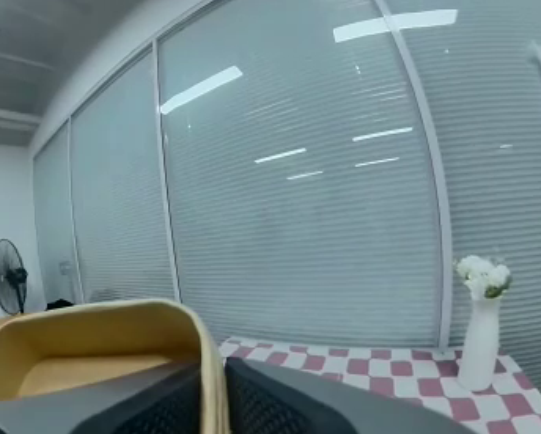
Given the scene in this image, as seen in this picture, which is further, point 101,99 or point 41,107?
point 41,107

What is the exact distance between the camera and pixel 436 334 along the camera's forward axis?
0.669m

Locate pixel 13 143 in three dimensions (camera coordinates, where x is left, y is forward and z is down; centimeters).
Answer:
(288.0, 173.9, -97.4)

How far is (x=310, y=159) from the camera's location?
0.845m

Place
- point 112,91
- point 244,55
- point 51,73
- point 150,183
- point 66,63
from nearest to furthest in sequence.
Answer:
point 244,55 → point 150,183 → point 112,91 → point 66,63 → point 51,73

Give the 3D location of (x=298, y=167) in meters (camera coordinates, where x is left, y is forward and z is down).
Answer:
(-0.100, 0.860, -0.177)

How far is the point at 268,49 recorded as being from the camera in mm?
896

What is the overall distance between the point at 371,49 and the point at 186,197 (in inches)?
37.30

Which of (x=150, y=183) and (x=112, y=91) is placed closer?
(x=150, y=183)

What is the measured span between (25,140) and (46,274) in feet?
5.448

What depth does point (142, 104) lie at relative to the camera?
1.159m

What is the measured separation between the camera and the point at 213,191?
987 millimetres

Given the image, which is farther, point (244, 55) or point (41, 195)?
point (41, 195)

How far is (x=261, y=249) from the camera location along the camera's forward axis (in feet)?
2.971

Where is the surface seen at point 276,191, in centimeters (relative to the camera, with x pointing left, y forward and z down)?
(-2.1, 88.8, -9.7)

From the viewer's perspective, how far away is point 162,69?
111.0 centimetres

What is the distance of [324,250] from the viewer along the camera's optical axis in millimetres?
822

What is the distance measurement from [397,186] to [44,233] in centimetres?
283.1

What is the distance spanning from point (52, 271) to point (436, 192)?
2841 mm

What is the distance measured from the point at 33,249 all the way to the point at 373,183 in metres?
3.092

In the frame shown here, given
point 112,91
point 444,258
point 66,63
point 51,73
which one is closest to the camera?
point 444,258

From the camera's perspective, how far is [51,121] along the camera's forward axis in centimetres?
164.9

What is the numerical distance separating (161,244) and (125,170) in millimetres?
517
